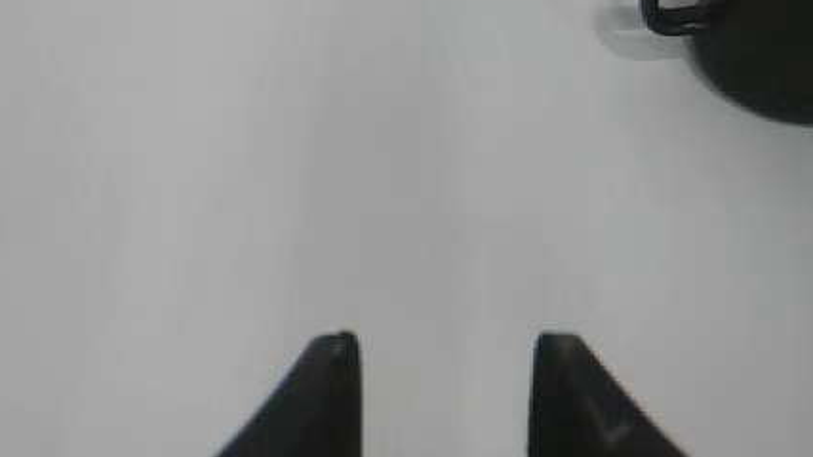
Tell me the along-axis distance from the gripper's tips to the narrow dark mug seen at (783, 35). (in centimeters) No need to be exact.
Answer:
25 cm
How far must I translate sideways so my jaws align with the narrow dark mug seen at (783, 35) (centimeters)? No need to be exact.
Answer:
13 cm to the right
